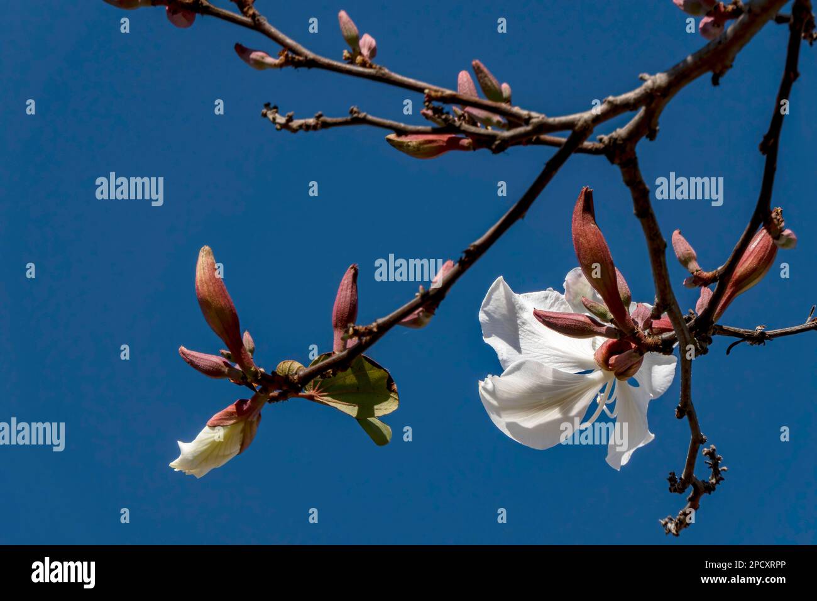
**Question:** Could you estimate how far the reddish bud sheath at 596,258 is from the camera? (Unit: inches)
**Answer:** 14.8in

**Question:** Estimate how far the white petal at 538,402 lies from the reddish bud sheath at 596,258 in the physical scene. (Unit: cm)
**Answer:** 6.9cm

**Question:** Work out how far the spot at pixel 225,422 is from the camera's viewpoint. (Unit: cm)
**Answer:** 39.5cm

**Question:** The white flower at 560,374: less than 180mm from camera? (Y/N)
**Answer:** N

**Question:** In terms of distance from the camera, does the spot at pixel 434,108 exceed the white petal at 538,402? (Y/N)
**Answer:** N

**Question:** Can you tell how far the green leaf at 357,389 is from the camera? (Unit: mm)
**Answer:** 409mm

